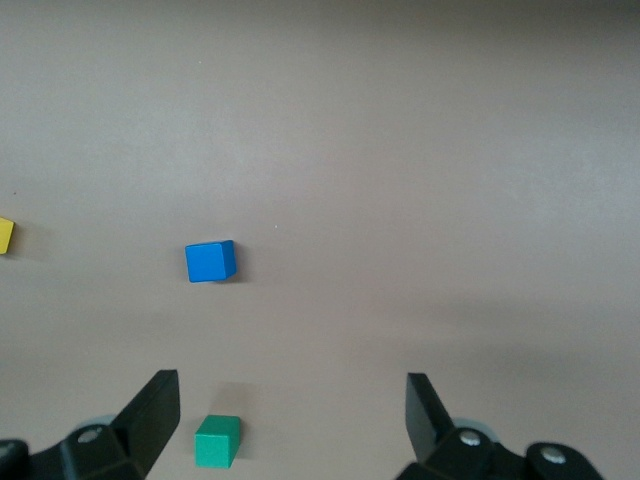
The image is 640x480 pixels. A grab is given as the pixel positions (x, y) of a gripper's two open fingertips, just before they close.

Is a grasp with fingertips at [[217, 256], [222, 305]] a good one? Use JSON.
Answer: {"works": false, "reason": "finger_hits_object"}

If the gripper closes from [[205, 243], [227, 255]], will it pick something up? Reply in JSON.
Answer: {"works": false, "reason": "too_narrow"}

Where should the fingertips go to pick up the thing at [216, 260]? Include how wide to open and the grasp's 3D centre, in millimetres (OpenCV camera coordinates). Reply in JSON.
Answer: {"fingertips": [[202, 235], [221, 284]], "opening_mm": 72, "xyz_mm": [-152, 26, 530]}

